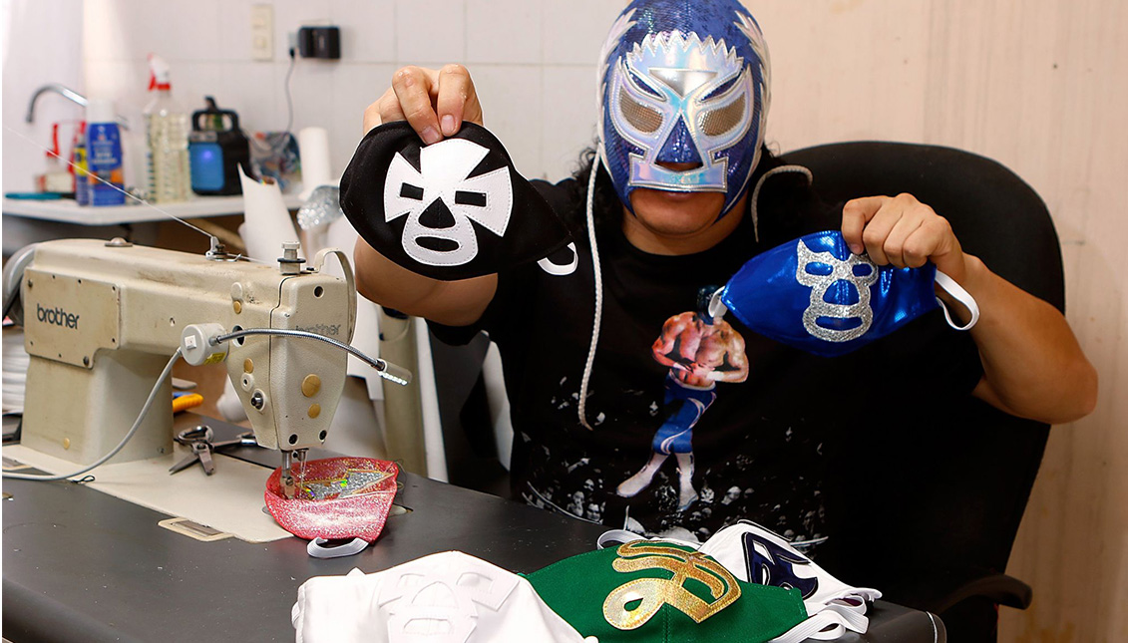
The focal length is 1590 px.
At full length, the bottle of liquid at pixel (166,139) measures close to 0.27m.
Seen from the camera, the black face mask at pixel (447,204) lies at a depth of 1.33m.
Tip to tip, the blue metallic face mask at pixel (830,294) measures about 0.24m.
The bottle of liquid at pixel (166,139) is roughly 0.07m across.
